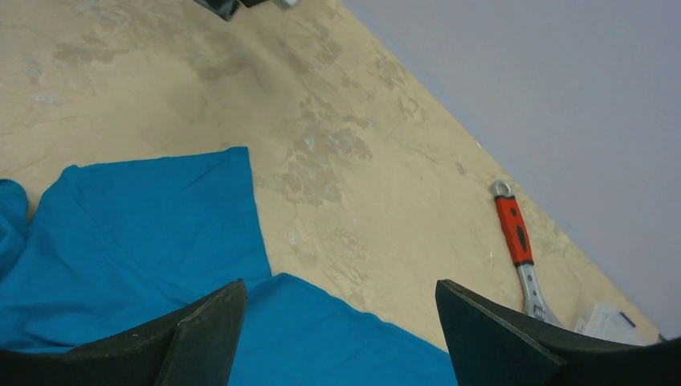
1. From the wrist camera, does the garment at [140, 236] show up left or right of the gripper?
left
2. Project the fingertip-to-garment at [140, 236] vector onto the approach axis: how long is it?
15.4 cm
